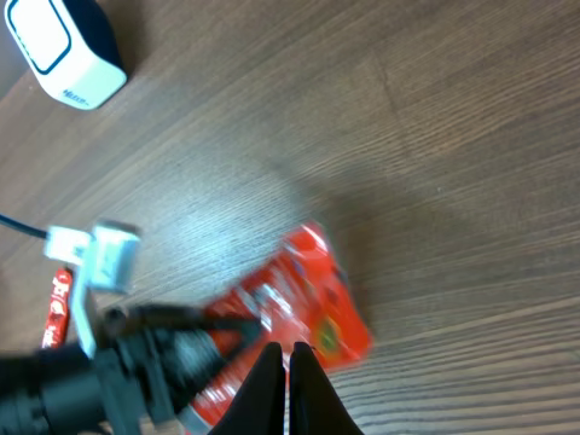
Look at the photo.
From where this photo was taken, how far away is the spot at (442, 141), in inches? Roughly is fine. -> Close to 11 inches.
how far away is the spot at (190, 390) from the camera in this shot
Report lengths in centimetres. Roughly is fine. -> It's about 24 centimetres away.
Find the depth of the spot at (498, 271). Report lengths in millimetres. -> I'd estimate 271 millimetres.
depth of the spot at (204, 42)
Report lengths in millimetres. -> It's 402 millimetres away.
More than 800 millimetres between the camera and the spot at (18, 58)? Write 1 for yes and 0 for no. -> 0
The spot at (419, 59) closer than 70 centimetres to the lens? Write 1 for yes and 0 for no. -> 1
